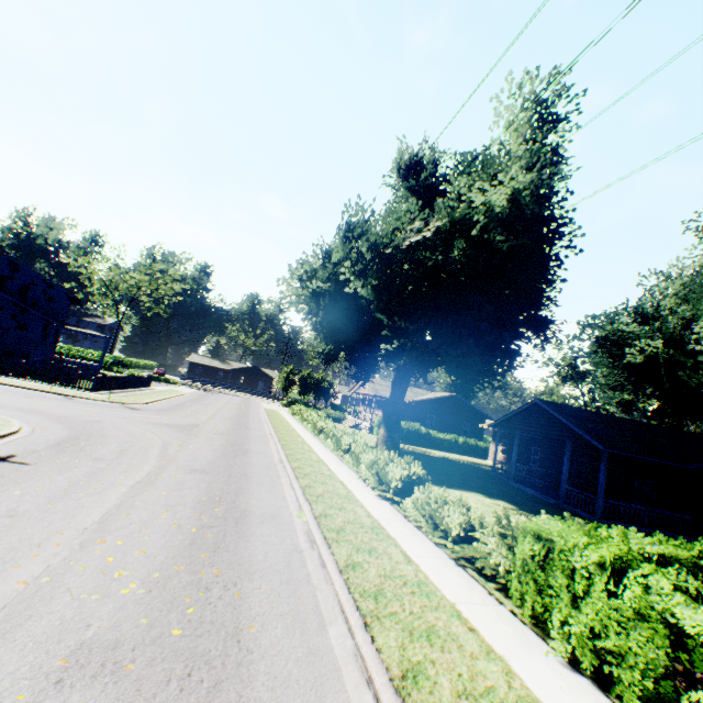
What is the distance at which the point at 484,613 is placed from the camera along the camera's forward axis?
6207 mm

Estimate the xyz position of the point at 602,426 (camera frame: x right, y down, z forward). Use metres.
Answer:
(14.11, 4.23, 19.77)

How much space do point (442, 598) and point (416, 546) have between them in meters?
2.29

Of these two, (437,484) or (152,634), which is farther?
(437,484)

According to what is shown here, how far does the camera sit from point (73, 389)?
2364 centimetres

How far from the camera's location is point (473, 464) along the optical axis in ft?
104

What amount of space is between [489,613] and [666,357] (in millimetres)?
31873

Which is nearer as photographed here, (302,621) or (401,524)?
(302,621)

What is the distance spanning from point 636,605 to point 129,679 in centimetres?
602

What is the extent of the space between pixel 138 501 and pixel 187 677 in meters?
5.25

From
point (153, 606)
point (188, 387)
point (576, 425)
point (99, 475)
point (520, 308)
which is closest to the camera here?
point (153, 606)

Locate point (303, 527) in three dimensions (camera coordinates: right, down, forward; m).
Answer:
(-1.17, 4.32, 8.62)

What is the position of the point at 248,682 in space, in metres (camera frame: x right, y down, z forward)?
(-1.13, 3.66, 3.88)

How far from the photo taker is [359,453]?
17.1 metres

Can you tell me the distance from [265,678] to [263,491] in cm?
702

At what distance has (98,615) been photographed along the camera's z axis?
4.37 m

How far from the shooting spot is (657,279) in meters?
35.5

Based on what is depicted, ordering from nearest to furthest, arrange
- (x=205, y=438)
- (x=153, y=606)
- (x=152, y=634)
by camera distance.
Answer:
(x=152, y=634)
(x=153, y=606)
(x=205, y=438)

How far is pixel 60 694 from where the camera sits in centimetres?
330

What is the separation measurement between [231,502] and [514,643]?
22.5ft

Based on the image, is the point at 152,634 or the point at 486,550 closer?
the point at 152,634

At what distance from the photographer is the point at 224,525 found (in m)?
7.75

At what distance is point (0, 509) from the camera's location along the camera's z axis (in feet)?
20.9
